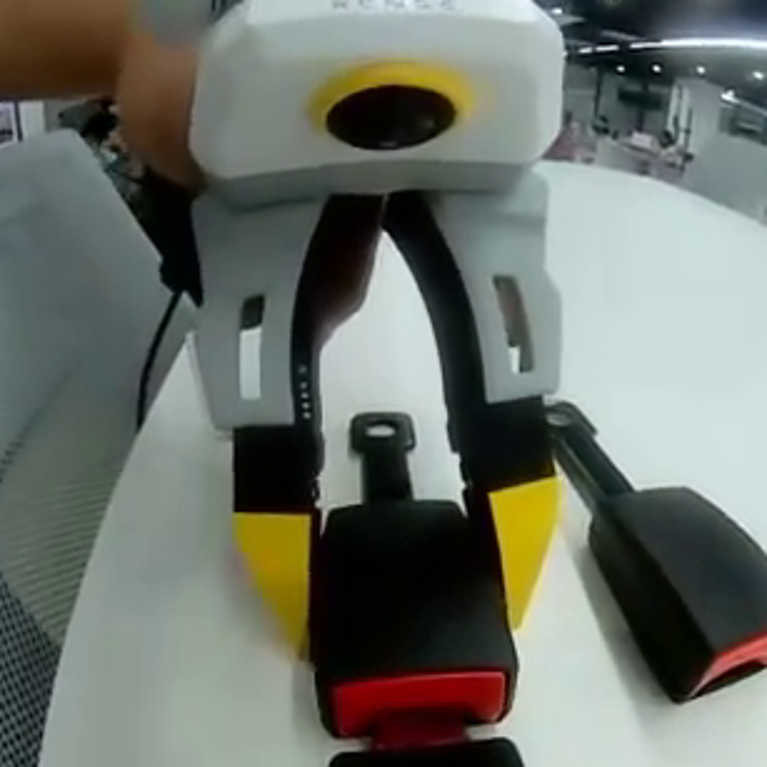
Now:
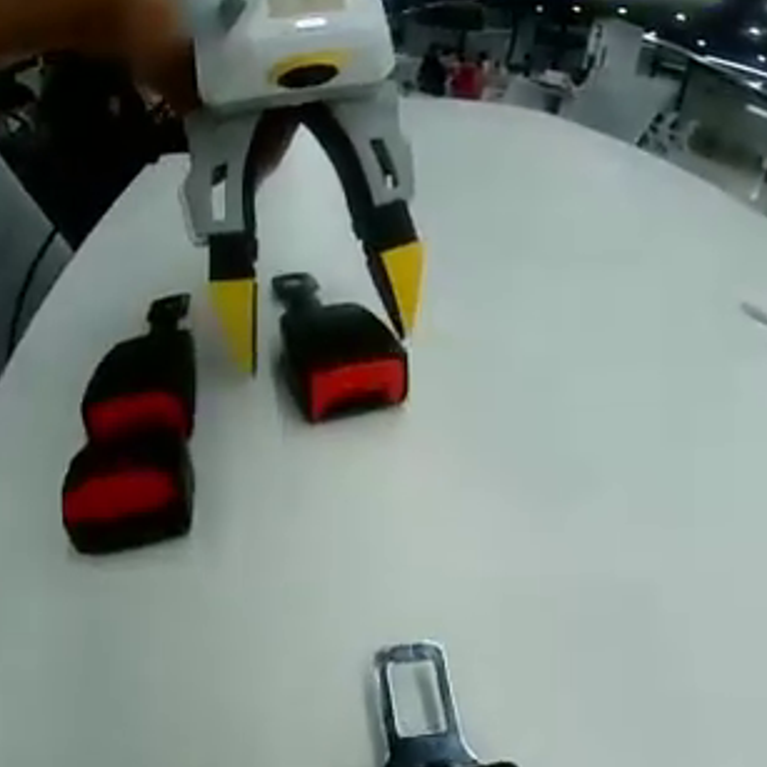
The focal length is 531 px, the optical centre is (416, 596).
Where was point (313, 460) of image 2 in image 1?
[680, 753]
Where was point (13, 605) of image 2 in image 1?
out of view
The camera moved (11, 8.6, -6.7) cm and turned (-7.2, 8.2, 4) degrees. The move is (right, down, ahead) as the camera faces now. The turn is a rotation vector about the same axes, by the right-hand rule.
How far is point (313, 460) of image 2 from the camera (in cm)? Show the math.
Match in image 1: (680, 753)
Lens distortion: too large to triangulate
Depth ≈ 23.0 cm
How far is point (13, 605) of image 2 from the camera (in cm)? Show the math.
Match in image 1: out of view, so can't triangulate
Depth ≈ 17.3 cm
